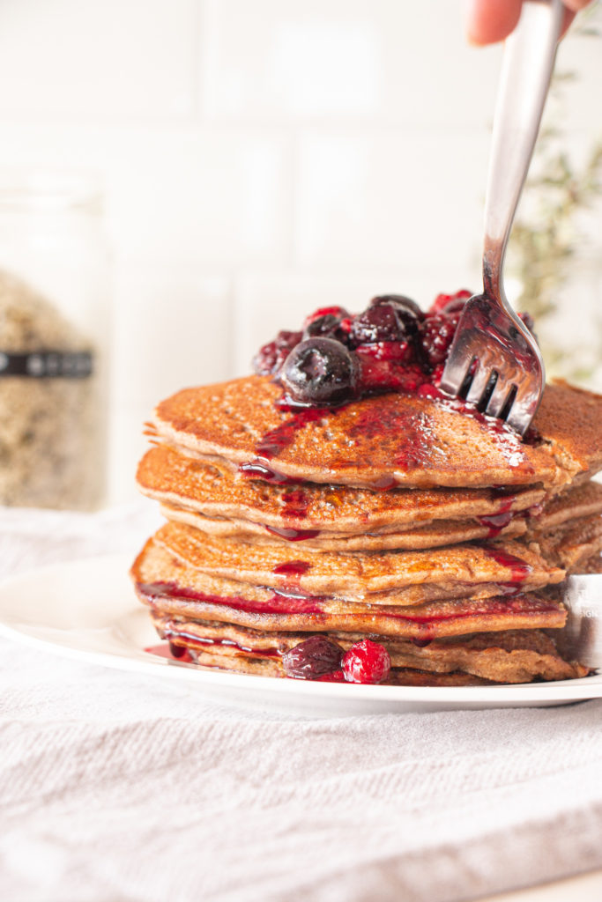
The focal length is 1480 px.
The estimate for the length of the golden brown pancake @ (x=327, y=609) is 10 centimetres.
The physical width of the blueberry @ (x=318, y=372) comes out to 2 centimetres.
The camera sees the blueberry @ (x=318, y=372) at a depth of 35 centimetres.
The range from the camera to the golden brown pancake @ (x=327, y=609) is 33 centimetres.
